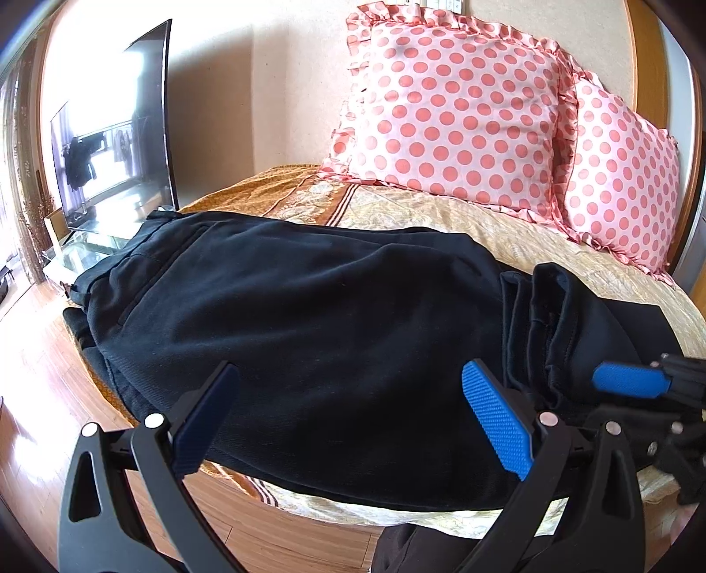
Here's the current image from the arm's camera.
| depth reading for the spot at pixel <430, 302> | 0.198 metres |
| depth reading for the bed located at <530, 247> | 0.336 metres |
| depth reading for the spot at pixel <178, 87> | 0.551 metres |
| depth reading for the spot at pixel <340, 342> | 0.159 metres |
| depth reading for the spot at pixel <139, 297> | 0.160 metres |
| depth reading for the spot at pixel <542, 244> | 0.350 metres |
